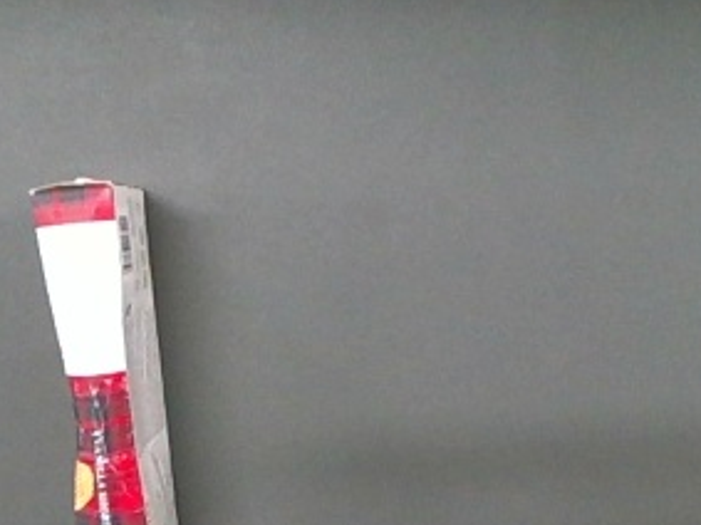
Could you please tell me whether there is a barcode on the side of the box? Yes, there appears to be.
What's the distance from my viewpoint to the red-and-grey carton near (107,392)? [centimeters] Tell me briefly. Around 46.9 cm.
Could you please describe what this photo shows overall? A long, narrow carton with a plaid pattern, a blank white panel and a grey side stands out at the left, running off the bottom edge. The rest of the view is a plain dark grey surface with nothing else on it.
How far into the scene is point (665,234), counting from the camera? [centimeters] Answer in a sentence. I'd say 53.3 cm.
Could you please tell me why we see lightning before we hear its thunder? Light travels through air much faster than sound does.
